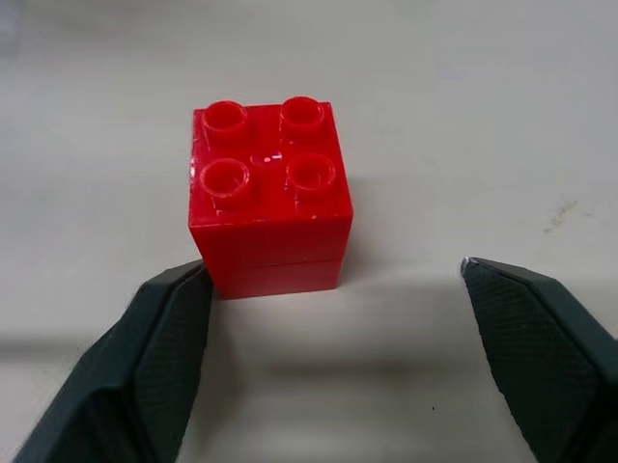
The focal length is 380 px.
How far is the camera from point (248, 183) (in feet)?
0.23

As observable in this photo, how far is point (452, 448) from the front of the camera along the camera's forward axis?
0.08 metres

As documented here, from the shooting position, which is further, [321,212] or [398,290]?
[398,290]

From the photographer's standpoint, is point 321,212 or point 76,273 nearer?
point 321,212

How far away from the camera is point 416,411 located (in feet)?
0.28

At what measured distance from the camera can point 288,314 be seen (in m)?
0.10

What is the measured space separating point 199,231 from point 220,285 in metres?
0.02

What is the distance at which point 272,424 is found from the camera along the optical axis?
8.2 cm

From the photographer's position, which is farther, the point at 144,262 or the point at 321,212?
the point at 144,262

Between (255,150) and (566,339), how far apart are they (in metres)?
0.07

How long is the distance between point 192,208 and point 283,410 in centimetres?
4.9

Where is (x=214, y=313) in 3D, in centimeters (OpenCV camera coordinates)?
(-2.3, 2.1, 9.6)

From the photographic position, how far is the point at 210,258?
0.255 ft

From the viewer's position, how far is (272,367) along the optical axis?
89mm

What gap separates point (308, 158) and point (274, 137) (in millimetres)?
12

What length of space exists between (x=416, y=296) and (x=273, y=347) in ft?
0.12

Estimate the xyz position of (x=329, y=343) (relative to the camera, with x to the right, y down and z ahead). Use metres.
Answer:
(0.006, 0.027, 0.092)

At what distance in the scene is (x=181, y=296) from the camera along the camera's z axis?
0.07 meters

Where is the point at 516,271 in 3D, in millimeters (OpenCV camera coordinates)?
(45, 9, 82)

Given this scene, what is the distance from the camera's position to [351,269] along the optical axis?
101mm

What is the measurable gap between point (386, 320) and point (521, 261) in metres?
0.04
